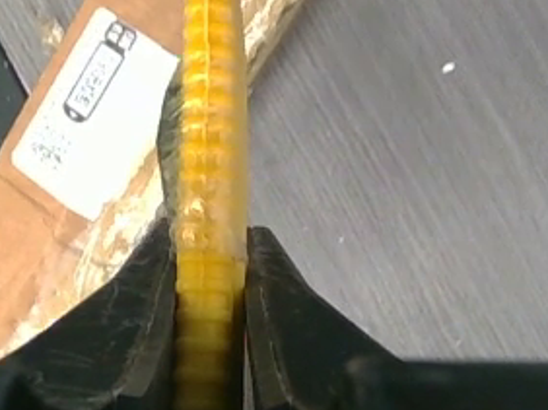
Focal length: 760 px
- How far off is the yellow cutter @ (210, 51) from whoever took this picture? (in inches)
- roughly 4.4 inches
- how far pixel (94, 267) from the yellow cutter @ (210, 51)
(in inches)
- roughly 8.6 inches
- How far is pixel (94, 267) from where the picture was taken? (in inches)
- roughly 12.4 inches
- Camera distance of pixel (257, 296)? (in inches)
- roughly 4.0 inches
